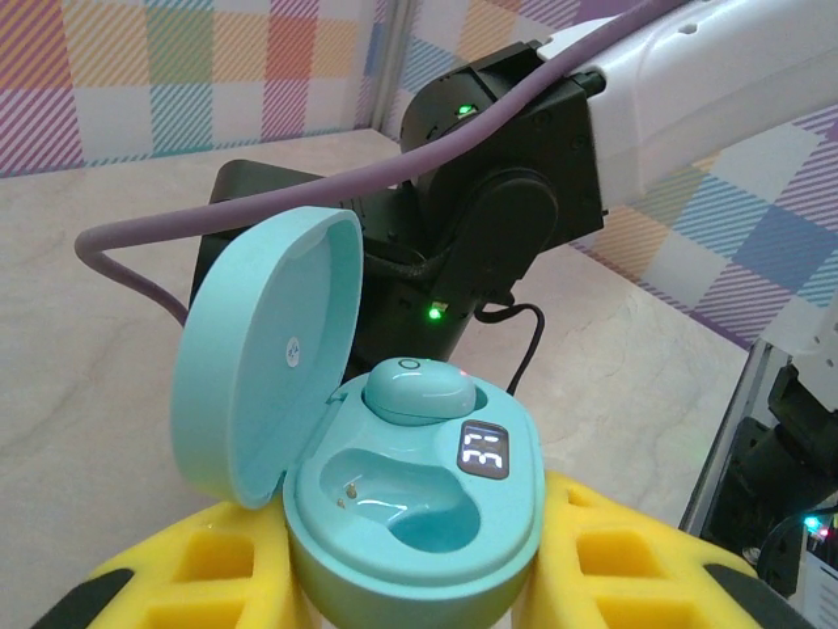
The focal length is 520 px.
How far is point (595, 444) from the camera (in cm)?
46.5
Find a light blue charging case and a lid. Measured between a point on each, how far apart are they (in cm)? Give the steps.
Light blue charging case: pixel (409, 540), depth ~ 7.2 cm
Lid: pixel (266, 343), depth ~ 7.5 cm
Difference across the image ~ 3.4 cm
Depth difference = 7.5 - 7.2 = 0.3 cm
Distance = sqrt(difference across the image**2 + depth difference**2) = sqrt(3.4**2 + 0.3**2) = 3.4 cm
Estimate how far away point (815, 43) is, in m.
0.174
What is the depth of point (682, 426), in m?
0.517
